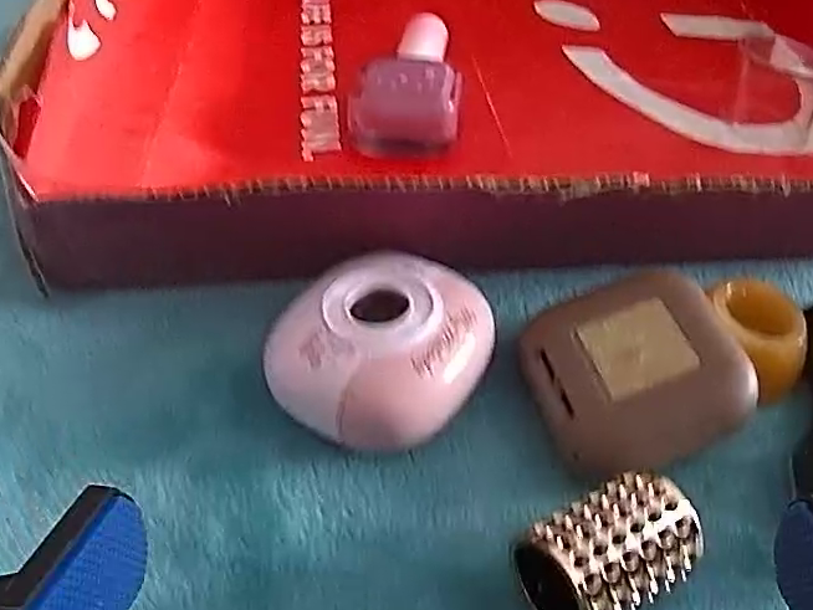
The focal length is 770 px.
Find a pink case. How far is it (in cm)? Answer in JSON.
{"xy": [382, 344], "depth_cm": 16.2}
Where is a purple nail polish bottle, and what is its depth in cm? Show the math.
Pixel: (408, 100)
Edges: (356, 85), (459, 85)
Span in the image = 459 - 356 = 103 px
Real span ~ 3.4 cm
Distance from the camera = focal length * real span / span in the image = 770 * 3.4 / 103 = 25.4 cm
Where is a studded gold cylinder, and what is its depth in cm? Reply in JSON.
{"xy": [610, 553], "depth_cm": 13.1}
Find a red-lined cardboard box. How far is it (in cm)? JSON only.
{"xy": [526, 230], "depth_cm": 19.5}
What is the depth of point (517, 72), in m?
0.300
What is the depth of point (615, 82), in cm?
30.1
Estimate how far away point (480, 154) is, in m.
0.252
